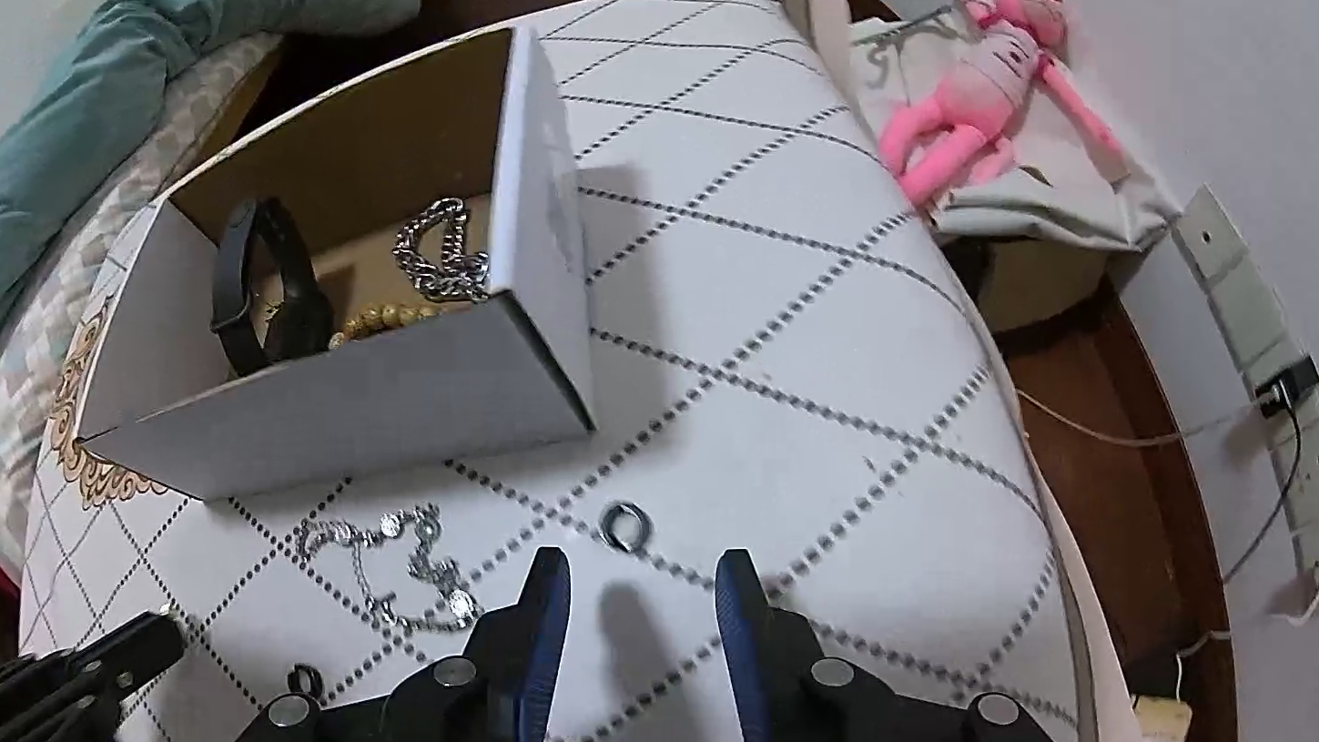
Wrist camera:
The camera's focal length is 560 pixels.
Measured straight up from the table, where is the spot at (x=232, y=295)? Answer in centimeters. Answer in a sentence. It's 4.8 cm up.
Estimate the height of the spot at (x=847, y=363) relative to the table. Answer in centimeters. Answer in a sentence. Its height is 0.0 cm.
